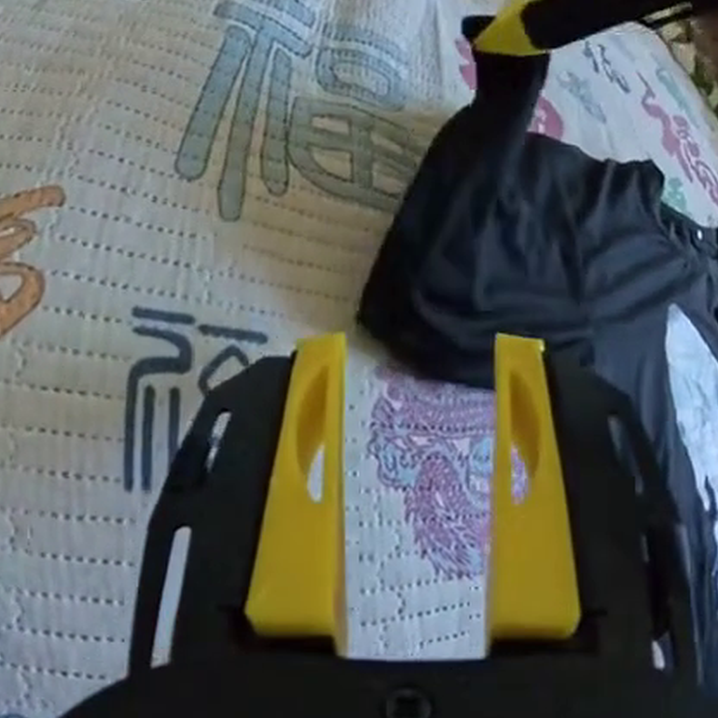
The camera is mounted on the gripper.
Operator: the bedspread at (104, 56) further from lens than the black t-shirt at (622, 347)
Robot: nope
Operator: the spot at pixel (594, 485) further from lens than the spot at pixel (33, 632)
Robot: nope
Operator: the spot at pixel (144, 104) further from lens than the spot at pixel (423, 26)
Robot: nope
